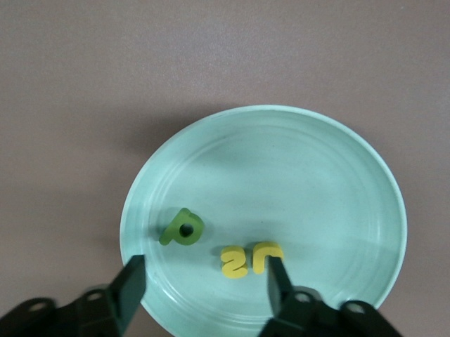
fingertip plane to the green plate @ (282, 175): 3.8 centimeters
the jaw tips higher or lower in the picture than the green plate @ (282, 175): lower
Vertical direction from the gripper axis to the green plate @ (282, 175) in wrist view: up
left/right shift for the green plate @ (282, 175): 5.1 centimeters to the right
